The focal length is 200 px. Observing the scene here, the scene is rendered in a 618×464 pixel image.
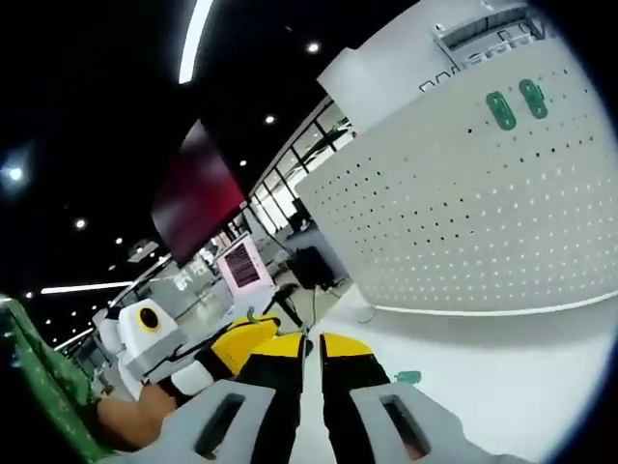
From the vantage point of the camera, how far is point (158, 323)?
149 millimetres

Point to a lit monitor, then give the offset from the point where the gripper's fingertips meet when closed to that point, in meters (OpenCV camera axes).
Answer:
(242,268), offset (-0.302, 0.066, 0.688)

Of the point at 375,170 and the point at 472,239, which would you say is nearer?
the point at 472,239

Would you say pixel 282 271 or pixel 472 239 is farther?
pixel 282 271

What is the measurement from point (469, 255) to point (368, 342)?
0.290 metres

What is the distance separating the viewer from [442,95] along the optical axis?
15.1cm

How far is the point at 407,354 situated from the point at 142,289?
6500 mm

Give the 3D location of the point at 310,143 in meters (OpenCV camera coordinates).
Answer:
(-0.040, -2.048, 4.040)

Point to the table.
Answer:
(511, 366)

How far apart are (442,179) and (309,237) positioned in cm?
242.8

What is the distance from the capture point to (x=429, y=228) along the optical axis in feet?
0.895

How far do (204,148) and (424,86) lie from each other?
8.164ft

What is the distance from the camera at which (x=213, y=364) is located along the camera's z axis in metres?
0.113

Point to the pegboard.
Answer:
(454, 232)

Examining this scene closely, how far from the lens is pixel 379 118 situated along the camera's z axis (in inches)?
85.86

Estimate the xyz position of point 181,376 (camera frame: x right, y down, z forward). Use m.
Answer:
(-0.096, 0.100, 0.100)

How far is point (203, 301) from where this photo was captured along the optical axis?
4.562 meters

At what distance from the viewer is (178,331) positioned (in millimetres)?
170

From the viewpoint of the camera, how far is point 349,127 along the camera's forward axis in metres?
3.204

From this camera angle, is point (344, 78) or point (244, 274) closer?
point (244, 274)
